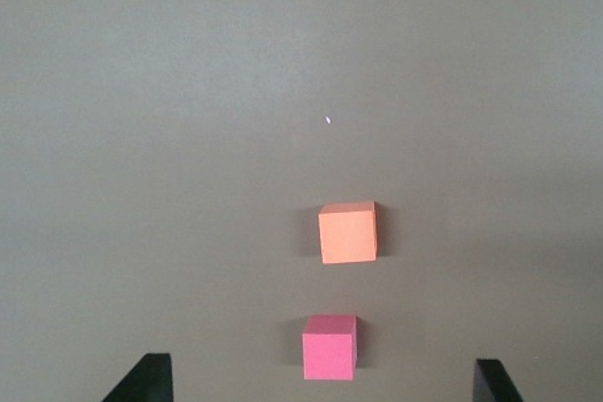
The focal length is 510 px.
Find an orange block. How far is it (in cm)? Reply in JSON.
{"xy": [347, 224], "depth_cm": 59.1}
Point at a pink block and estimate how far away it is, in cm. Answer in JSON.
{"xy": [329, 336], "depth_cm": 61.9}
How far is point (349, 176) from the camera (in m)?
0.641
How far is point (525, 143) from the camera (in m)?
0.620
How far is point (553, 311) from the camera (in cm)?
65.1
